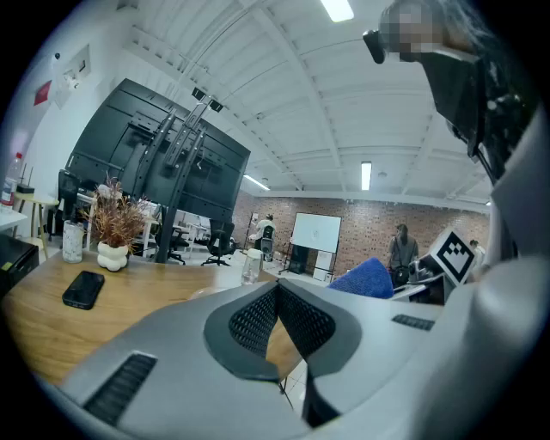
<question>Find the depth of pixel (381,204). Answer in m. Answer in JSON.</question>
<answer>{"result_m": 2.96}</answer>
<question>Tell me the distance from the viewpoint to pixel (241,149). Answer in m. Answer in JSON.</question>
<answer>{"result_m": 1.01}</answer>
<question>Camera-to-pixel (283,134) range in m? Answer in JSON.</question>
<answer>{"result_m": 2.22}</answer>
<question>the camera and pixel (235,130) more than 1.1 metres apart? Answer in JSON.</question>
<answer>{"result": true}</answer>
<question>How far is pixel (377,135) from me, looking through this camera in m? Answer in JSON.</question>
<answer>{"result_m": 1.59}</answer>
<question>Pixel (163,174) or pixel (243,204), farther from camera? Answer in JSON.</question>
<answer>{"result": "pixel (243,204)"}</answer>
